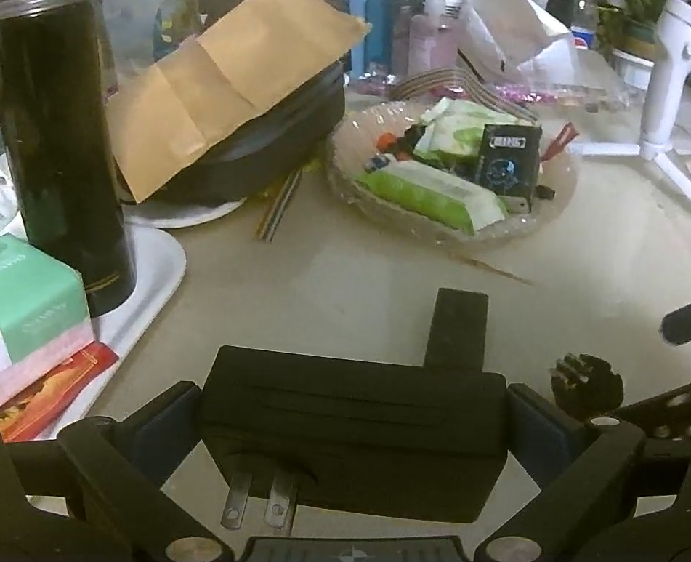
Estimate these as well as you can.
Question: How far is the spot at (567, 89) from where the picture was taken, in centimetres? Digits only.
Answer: 60.3

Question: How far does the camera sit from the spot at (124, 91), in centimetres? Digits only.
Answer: 37.1

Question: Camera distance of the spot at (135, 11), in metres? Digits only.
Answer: 0.526

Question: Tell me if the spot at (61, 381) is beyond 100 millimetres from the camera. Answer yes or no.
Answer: yes

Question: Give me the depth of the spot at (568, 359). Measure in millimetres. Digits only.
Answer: 272

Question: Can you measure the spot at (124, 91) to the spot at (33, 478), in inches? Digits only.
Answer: 14.1

